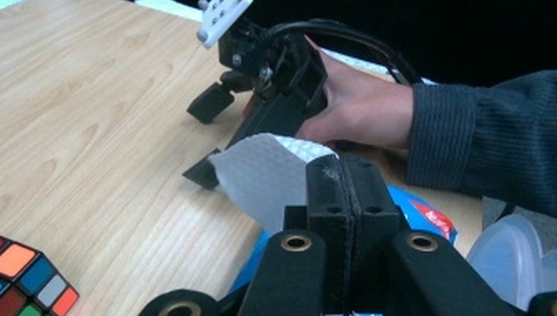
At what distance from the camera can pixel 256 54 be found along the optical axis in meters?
0.241

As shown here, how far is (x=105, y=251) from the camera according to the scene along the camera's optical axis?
0.840ft

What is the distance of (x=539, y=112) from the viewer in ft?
0.799

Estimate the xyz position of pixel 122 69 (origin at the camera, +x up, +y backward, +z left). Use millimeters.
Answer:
(96, -409, 169)

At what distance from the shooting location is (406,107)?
26.4 centimetres

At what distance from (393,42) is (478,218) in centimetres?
101.1

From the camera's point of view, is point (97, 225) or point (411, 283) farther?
point (97, 225)

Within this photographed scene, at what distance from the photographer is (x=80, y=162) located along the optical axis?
31.2 centimetres

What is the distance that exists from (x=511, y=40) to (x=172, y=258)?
3.775 ft

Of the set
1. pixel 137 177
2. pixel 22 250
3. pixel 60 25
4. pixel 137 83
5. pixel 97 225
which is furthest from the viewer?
pixel 60 25

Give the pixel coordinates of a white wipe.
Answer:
[265,173]

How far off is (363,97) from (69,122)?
267mm

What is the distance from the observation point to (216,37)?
8.89 inches

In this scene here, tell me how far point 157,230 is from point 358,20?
1102mm

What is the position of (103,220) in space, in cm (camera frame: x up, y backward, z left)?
(-4.6, -27.4, 12.8)

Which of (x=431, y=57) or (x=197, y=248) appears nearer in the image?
(x=197, y=248)

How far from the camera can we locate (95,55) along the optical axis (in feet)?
1.392

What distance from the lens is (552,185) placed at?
9.86 inches
